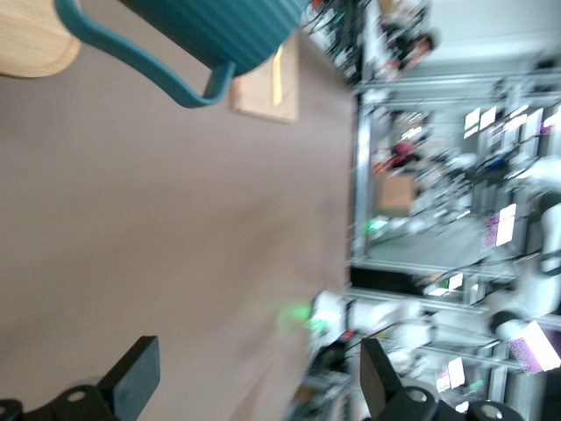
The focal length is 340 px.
### The handle — how much sideways and how much up or down to line up?
[A] 6 centimetres right / 13 centimetres up
[B] 6 centimetres left / 13 centimetres up
[C] 6 centimetres left / 13 centimetres down
[D] 6 centimetres right / 13 centimetres down
B

### What distance separates the handle from the camera?
[A] 13 centimetres
[B] 51 centimetres
[C] 101 centimetres
[D] 26 centimetres
A

